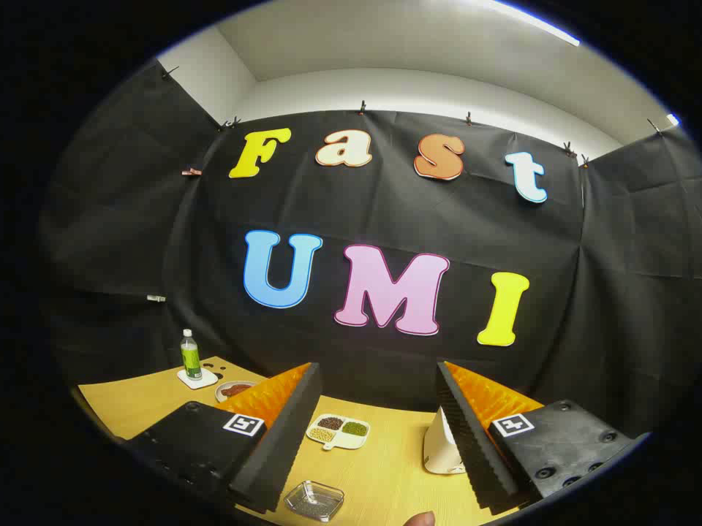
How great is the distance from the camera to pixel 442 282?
76.2 centimetres

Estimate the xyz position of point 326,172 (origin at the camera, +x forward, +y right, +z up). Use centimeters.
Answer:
(91.6, -10.9, 42.2)

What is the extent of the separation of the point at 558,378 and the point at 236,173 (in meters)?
1.821

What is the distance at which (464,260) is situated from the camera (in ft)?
2.478

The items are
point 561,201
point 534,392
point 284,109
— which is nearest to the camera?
point 534,392

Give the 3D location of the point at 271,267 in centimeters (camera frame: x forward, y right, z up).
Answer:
(90.0, -31.0, -1.9)

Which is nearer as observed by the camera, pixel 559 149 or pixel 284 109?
pixel 559 149

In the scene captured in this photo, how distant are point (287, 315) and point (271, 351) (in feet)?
0.638

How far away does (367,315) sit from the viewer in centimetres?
79.8

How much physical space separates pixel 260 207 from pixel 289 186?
0.158 m

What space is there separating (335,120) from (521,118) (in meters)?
0.964

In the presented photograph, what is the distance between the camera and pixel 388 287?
794 mm

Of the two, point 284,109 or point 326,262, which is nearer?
point 326,262

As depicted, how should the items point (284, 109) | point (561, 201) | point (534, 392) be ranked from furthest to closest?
point (284, 109), point (561, 201), point (534, 392)

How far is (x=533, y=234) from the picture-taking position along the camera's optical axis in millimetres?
705

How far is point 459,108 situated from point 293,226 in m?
1.039

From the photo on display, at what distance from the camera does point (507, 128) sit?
0.793 m

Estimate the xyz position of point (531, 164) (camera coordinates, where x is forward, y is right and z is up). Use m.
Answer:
(0.733, 0.753, 0.510)

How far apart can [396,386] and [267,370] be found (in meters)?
0.525

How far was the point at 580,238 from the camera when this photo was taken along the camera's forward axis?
2.114 feet

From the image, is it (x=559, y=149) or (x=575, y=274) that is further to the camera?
(x=559, y=149)

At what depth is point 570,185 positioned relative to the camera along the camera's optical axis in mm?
675

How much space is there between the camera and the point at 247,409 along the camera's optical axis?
81mm
